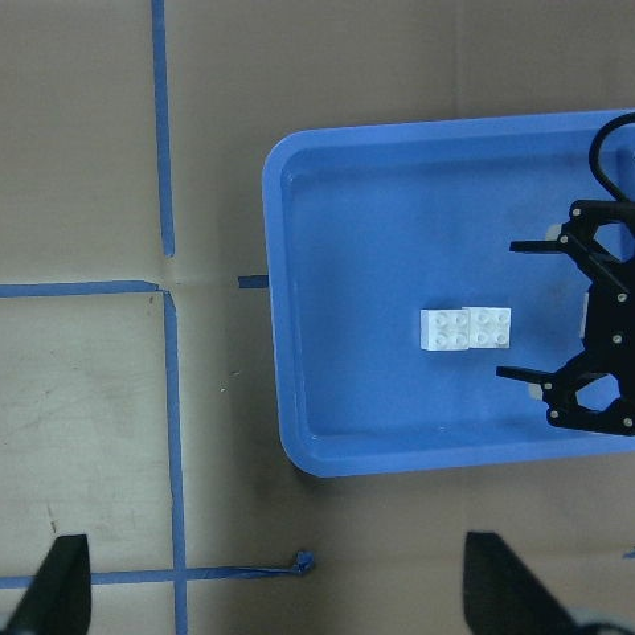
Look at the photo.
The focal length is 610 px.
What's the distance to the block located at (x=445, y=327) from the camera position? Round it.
0.48 m.

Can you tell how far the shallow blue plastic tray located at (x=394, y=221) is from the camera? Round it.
0.50 m.

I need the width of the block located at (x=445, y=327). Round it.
0.04 m.

